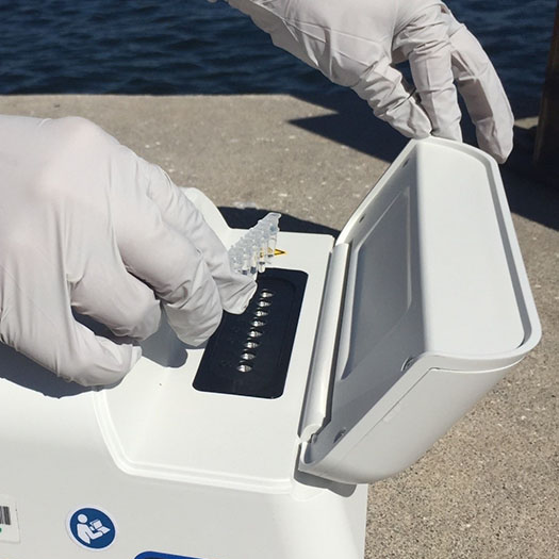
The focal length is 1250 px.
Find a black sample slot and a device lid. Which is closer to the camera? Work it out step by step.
Black sample slot: at (256, 340), depth: about 58.8 cm
Device lid: at (416, 313), depth: about 48.4 cm
Compare the depths: 48.4 < 58.8
Answer: device lid
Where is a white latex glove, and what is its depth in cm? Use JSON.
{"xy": [35, 235], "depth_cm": 47.4}
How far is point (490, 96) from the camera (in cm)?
63.5
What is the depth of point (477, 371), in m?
0.450
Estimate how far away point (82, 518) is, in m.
0.519
